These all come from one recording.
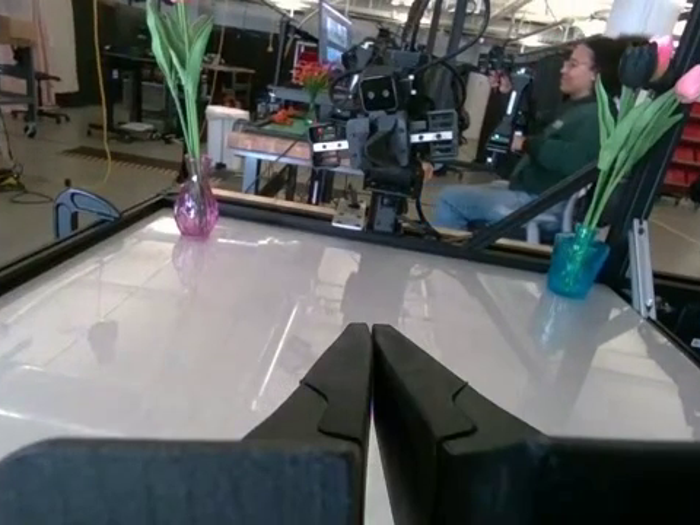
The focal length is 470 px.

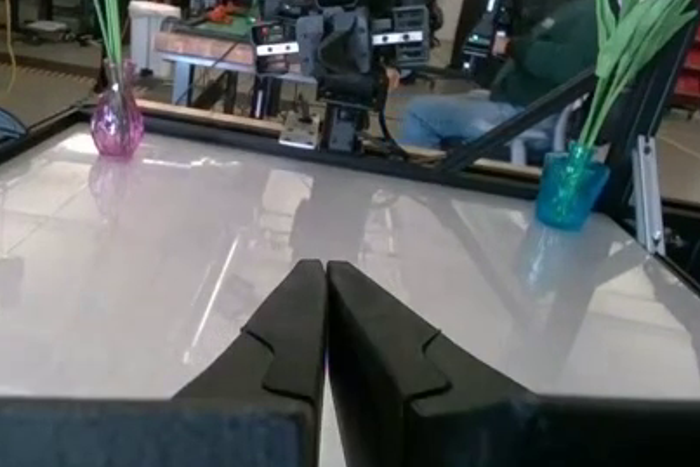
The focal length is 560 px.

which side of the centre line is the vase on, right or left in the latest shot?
right
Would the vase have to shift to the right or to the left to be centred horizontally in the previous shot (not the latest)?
left
